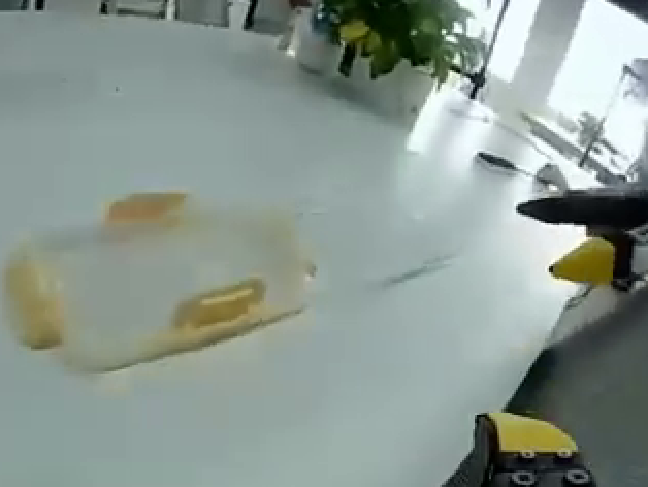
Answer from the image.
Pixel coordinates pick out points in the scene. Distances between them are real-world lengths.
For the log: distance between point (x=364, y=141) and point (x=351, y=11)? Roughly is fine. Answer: 33cm
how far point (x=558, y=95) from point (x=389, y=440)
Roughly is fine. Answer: 519cm
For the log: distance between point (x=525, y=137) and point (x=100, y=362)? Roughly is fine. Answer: 175cm
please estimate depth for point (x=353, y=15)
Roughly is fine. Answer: 79cm
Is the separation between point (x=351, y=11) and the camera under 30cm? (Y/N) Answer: N
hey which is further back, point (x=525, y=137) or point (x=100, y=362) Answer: point (x=525, y=137)
